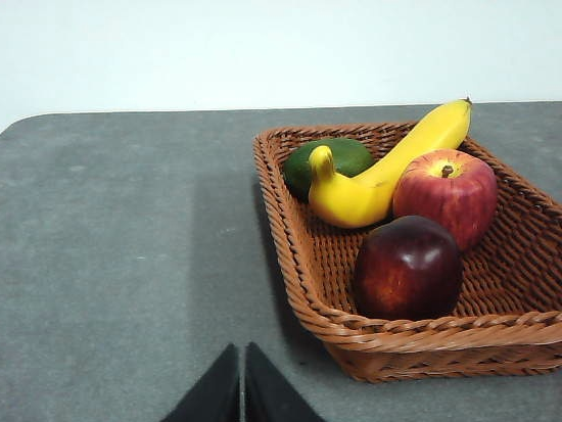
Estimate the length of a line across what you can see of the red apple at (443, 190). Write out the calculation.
Actual size: about 6.7 cm
Edge pixels: (406, 171), (494, 217)
Size in pixels = sqrt((494 - 406)^2 + (217 - 171)^2) = 99 px
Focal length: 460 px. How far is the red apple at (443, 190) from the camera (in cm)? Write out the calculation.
Depth = focal length * actual size / size in pixels = 460 * 6.7 / 99 = 31.1 cm
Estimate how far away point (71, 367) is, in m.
0.274
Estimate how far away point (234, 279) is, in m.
0.345
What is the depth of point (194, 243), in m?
0.386
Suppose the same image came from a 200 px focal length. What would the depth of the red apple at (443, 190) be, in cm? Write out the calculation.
Depth = focal length * actual size / size in pixels = 200 * 6.7 / 99 = 13.5 cm
